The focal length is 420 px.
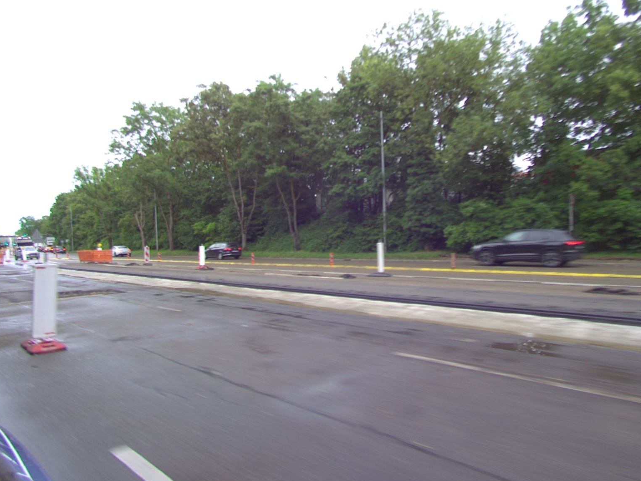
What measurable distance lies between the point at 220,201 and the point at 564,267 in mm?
43389

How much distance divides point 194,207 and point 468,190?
3191 centimetres

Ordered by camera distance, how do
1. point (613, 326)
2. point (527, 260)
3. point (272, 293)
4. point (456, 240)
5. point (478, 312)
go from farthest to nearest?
point (456, 240) → point (527, 260) → point (272, 293) → point (478, 312) → point (613, 326)

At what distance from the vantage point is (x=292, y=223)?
1471 inches

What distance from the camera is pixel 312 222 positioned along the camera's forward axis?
38584mm

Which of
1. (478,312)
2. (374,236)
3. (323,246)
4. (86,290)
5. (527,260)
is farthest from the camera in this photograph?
(323,246)

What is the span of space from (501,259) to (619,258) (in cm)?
573

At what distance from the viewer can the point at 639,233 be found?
19.0 metres

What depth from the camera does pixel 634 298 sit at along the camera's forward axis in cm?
856

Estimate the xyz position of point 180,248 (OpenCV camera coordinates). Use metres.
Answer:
(-17.83, 0.99, 54.61)

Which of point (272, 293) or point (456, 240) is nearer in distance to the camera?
point (272, 293)

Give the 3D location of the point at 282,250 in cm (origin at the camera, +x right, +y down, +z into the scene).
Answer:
(-337, 87, 3730)

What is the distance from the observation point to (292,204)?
39747 millimetres

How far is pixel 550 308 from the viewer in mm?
8041

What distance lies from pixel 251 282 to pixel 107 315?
21.4ft

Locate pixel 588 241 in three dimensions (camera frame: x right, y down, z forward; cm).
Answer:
(1114, 5, 1674)

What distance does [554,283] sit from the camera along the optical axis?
1204cm

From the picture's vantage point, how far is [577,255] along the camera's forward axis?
1695 centimetres

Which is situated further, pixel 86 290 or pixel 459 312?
pixel 86 290

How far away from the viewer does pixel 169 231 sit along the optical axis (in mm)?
51699

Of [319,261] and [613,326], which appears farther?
[319,261]

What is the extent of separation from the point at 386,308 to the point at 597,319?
416cm

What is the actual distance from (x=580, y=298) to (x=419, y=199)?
17.1m
